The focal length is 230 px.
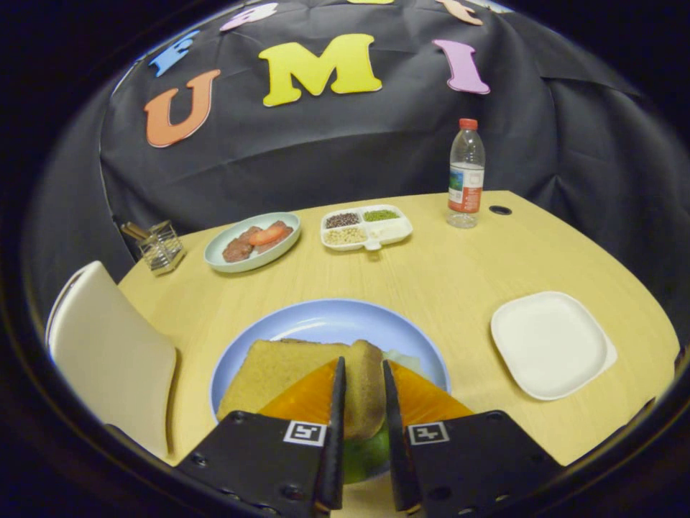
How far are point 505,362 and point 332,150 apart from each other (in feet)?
2.241

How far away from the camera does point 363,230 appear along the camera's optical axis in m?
0.411

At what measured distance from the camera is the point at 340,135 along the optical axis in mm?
583

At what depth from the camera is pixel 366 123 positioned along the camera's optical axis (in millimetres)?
562

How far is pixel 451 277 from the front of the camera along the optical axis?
28.4cm

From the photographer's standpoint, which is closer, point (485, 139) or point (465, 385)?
point (465, 385)

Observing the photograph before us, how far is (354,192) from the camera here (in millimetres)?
684

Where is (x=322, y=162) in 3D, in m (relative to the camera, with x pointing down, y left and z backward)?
(-0.323, 0.074, -0.626)

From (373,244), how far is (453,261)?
127 mm

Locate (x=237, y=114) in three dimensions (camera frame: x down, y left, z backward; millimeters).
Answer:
(-504, 348, -506)

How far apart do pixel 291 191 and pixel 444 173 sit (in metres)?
0.489

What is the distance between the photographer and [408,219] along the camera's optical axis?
45.5 cm

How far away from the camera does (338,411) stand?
8.0 cm

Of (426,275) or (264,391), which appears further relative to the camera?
(426,275)

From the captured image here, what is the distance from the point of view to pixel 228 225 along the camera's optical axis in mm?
601

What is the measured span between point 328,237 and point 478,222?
29.9 centimetres

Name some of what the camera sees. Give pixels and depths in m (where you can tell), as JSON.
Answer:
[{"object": "tabletop", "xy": [453, 266], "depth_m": 0.304}, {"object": "square white tray", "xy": [549, 345], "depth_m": 0.145}, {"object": "cream-coloured toaster", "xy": [115, 356]}, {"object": "round pale-blue plate", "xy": [330, 320], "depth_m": 0.234}]

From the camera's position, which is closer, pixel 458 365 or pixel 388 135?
pixel 458 365
